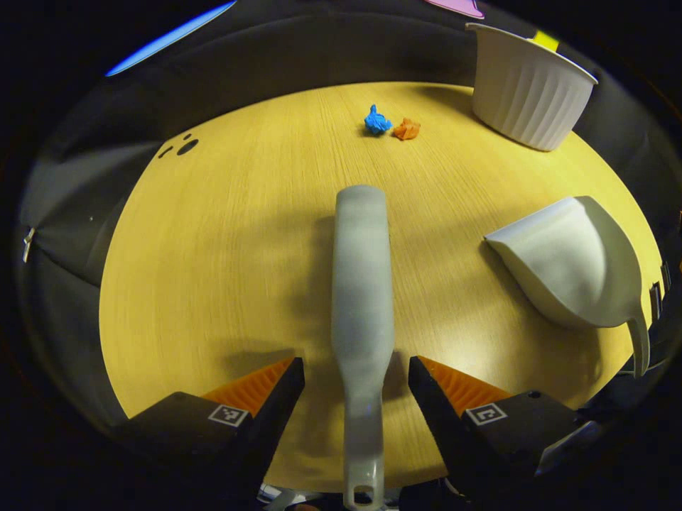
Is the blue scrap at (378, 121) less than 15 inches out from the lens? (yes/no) Yes
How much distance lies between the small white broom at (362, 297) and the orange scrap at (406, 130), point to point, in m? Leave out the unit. 0.261
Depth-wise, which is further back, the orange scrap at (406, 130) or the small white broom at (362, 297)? orange scrap
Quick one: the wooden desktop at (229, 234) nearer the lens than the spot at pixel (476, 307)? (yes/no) No
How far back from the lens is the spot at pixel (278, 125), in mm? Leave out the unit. 316
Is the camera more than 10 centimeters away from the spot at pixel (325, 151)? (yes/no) Yes
